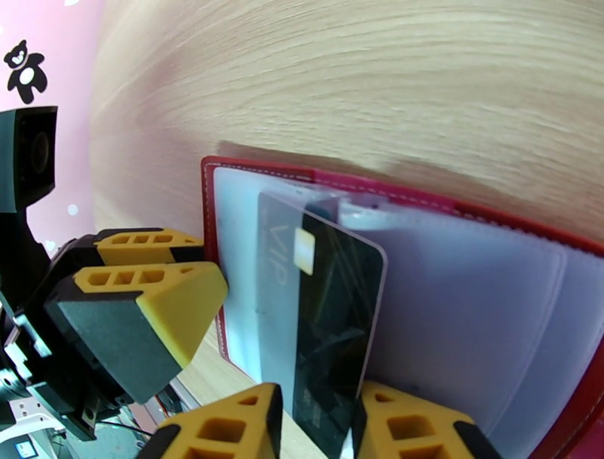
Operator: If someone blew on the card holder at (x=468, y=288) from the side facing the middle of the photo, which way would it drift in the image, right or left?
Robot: right
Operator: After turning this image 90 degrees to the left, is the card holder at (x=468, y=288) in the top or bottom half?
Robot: top
